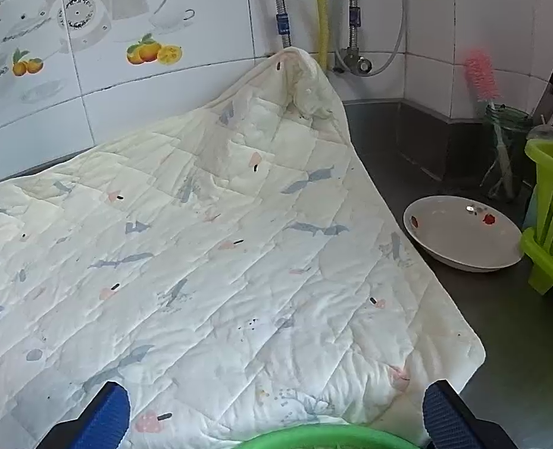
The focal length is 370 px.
The estimated depth of the surface at (218, 383) from the camera is 31.4 cm.
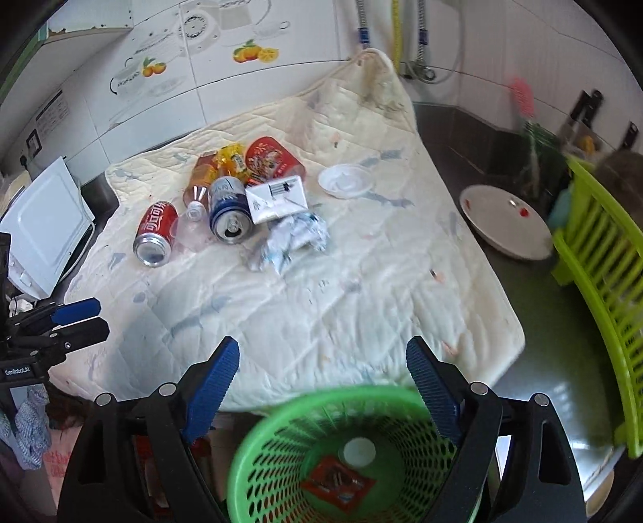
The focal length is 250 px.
The estimated depth of the surface at (293, 147) from the camera is 45.0 cm.
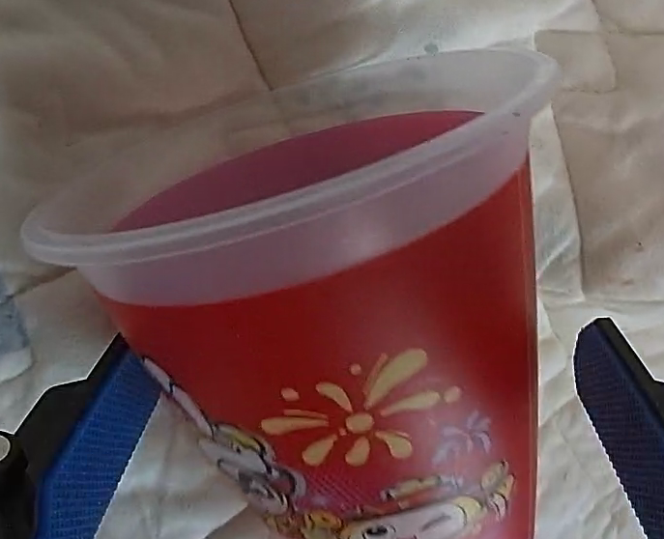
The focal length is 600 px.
The estimated depth of the surface at (285, 467) from the camera is 8.6 cm.
